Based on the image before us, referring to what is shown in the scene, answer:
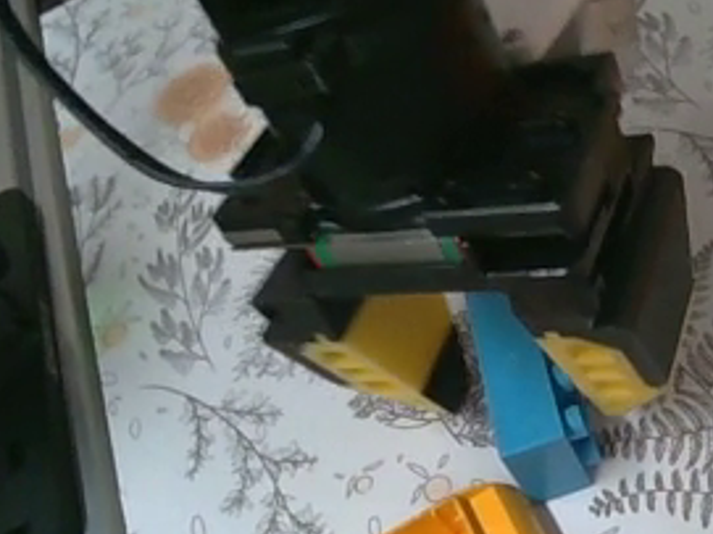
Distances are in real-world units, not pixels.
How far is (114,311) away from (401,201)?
23.0 cm

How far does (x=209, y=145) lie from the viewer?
477 millimetres

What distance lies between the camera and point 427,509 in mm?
312

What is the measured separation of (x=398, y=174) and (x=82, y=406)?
0.221 m

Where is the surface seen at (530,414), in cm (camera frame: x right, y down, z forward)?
(4.8, 4.1, 27.9)

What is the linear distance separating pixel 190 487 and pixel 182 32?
269 mm

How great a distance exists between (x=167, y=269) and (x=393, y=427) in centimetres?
14.0

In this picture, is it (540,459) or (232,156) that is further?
(232,156)

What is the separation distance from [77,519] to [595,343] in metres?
0.209

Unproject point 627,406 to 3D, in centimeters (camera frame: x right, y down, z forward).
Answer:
(7.2, 3.7, 26.7)

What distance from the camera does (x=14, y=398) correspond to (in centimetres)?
40.4

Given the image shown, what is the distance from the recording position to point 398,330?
291 mm

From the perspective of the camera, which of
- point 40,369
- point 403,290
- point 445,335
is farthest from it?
point 40,369

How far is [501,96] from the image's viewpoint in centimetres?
23.4

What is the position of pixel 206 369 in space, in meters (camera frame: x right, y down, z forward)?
(-0.053, 0.038, 0.390)

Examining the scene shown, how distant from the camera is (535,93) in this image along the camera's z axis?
9.53 inches

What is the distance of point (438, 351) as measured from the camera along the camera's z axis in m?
0.306

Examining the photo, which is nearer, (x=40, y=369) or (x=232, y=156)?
(x=40, y=369)

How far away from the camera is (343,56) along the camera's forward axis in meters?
0.211

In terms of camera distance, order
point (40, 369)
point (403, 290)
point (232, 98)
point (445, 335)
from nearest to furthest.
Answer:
point (403, 290) → point (445, 335) → point (40, 369) → point (232, 98)

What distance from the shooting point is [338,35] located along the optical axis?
0.684 ft

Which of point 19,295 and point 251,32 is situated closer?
point 251,32

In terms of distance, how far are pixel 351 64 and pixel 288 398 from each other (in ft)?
0.577
